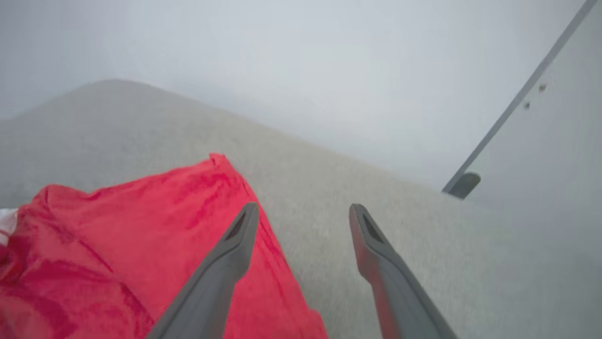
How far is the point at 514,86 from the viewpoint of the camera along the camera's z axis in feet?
1.206

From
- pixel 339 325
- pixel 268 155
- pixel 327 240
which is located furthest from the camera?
pixel 268 155

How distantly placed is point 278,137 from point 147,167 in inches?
6.74

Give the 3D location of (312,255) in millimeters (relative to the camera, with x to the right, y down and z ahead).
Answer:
(13, 87, 229)

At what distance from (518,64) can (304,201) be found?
15.92 inches

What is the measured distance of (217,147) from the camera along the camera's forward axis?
0.312m

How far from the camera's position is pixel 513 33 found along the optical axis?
1.066 ft

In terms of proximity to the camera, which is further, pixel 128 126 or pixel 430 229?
pixel 128 126

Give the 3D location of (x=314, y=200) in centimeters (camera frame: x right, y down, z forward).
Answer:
(1.7, 3.8, 26.8)

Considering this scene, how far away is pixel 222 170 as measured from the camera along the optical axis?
280 millimetres

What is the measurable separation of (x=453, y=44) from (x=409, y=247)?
0.338 m

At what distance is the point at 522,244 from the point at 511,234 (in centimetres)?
1.5

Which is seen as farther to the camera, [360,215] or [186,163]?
[186,163]

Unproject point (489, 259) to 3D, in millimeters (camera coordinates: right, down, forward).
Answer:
(206, 100, 242)

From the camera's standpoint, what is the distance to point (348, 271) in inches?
8.72

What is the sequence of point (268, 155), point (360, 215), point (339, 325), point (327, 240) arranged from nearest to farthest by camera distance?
point (360, 215) → point (339, 325) → point (327, 240) → point (268, 155)

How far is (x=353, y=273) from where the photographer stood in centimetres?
22.1

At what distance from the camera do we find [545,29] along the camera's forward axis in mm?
304

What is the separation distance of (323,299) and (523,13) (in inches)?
18.01

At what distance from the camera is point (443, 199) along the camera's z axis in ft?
0.942

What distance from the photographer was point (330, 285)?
0.213 meters

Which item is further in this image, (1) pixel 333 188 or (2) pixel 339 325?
(1) pixel 333 188

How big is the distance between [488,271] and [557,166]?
0.359 meters
